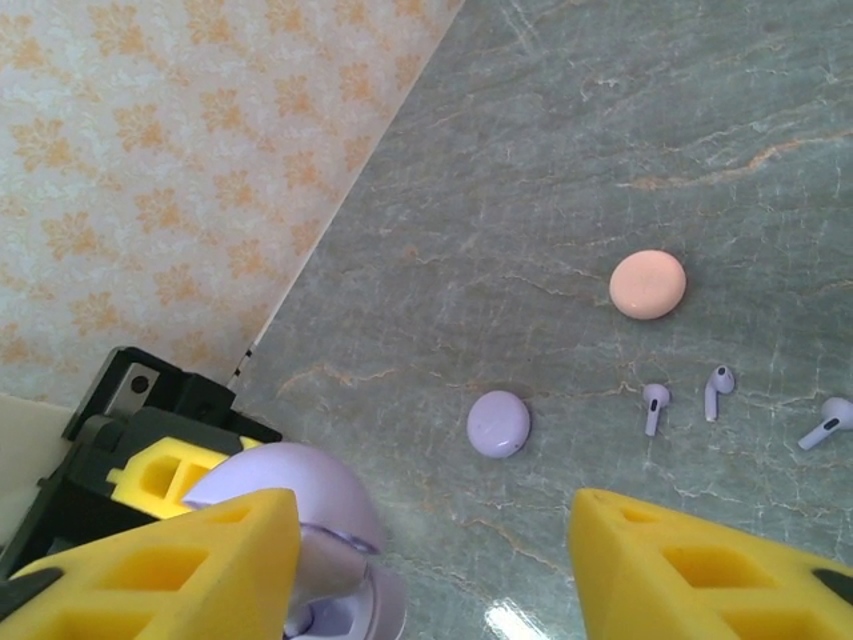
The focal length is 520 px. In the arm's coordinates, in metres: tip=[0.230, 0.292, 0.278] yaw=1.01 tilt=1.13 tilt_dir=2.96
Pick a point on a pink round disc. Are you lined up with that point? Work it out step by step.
Pink round disc: pixel (649, 280)
Going straight down, the gripper lands at: (740, 587)
Gap right in the picture ≈ -0.001 m
Gap up in the picture ≈ 0.181 m
Picture right, in the arm's axes = (cos(yaw), sin(yaw)) = (cos(1.01), sin(1.01)) = (0.532, 0.847)
Picture up, in the arm's axes = (-sin(yaw), cos(yaw)) = (-0.847, 0.532)
Move = gap right × picture right + gap up × picture up = -0.001 × (0.532, 0.847) + 0.181 × (-0.847, 0.532) = (-0.154, 0.095) m
Goal = tip + move = (0.230, 0.292) + (-0.154, 0.095) = (0.076, 0.387) m
Length of the move = √((-0.154)² + 0.095²) = 0.181 m
Lined up (within 0.02 m)? 0.181 ≥ 0.02, so no
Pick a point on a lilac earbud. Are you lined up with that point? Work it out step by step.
Lilac earbud: pixel (656, 394)
Going straight down, the gripper lands at: (740, 587)
Gap right in the picture ≈ -0.015 m
Gap up in the picture ≈ 0.107 m
Picture right, in the arm's axes = (cos(yaw), sin(yaw)) = (cos(1.01), sin(1.01)) = (0.532, 0.847)
Picture up, in the arm's axes = (-sin(yaw), cos(yaw)) = (-0.847, 0.532)
Move = gap right × picture right + gap up × picture up = -0.015 × (0.532, 0.847) + 0.107 × (-0.847, 0.532) = (-0.099, 0.044) m
Goal = tip + move = (0.230, 0.292) + (-0.099, 0.044) = (0.131, 0.336) m
Length of the move = √((-0.099)² + 0.044²) = 0.108 m
Lined up (within 0.02 m)? 0.108 ≥ 0.02, so no
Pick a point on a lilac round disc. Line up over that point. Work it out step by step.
Lilac round disc: pixel (499, 419)
Going straight down, the gripper lands at: (740, 587)
Gap right in the picture ≈ -0.124 m
Gap up in the picture ≈ 0.113 m
Picture right, in the arm's axes = (cos(yaw), sin(yaw)) = (cos(1.01), sin(1.01)) = (0.532, 0.847)
Picture up, in the arm's axes = (-sin(yaw), cos(yaw)) = (-0.847, 0.532)
Move = gap right × picture right + gap up × picture up = -0.124 × (0.532, 0.847) + 0.113 × (-0.847, 0.532) = (-0.162, -0.045) m
Goal = tip + move = (0.230, 0.292) + (-0.162, -0.045) = (0.068, 0.247) m
Length of the move = √((-0.162)² + (-0.045)²) = 0.168 m
Lined up before the move (within 0.02 m)? 0.168 ≥ 0.02, so no
